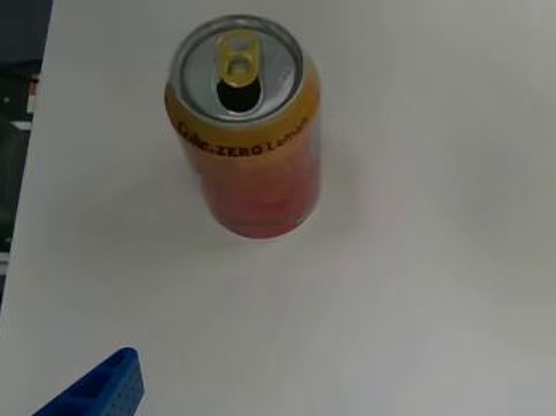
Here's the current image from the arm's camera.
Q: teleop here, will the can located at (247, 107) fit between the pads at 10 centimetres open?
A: yes
